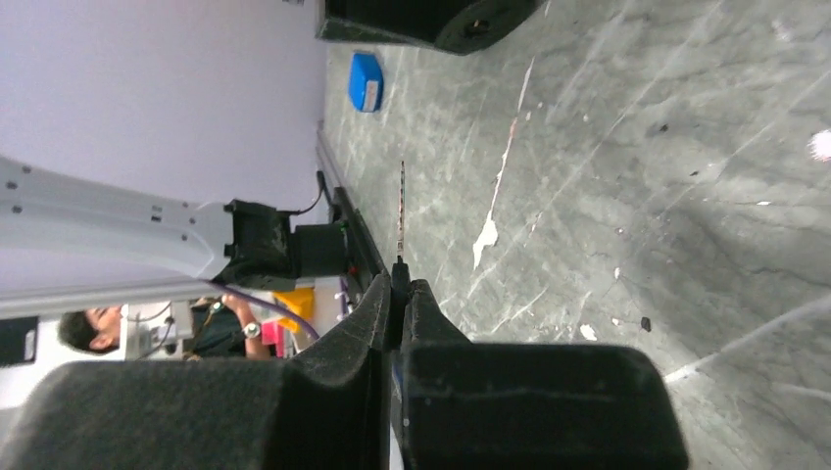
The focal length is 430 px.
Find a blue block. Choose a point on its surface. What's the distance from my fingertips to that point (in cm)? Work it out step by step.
Where the fingertips would meet: pixel (406, 286), depth ≈ 14.9 cm
Blue block: pixel (365, 73), depth ≈ 37.7 cm
Ahead = object depth − fingertip depth = 37.7 − 14.9 = 22.8 cm
Right of the fingertips ≈ -4.6 cm
Down from the fingertips ≈ -16.0 cm
Straight-line distance = √(ahead² + right² + down²) = √(22.8² + (-4.6)² + (-16.0)²) = 28.2 cm
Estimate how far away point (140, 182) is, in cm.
66.0
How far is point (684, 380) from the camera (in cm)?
12.8
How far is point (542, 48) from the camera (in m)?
0.181
